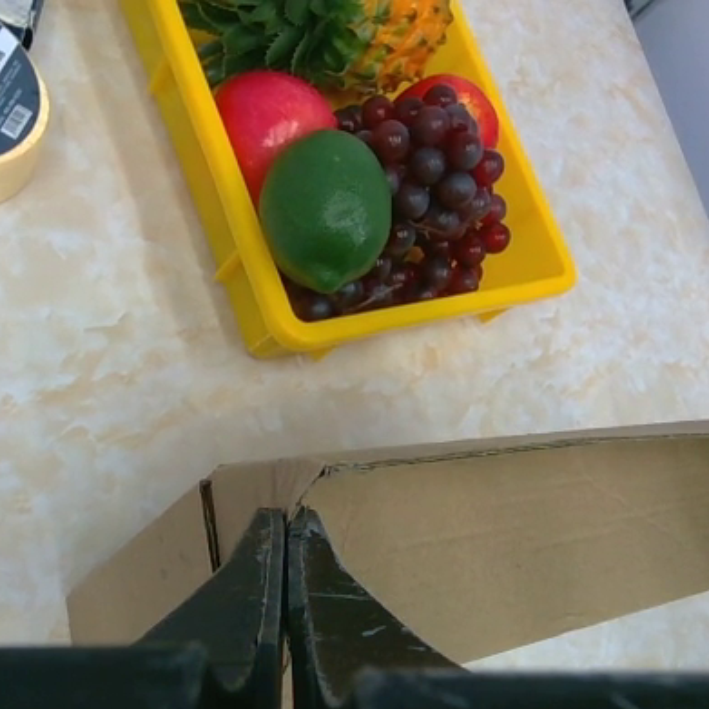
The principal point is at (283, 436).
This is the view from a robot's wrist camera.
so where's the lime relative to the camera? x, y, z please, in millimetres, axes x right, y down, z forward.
(19, -107, 330)
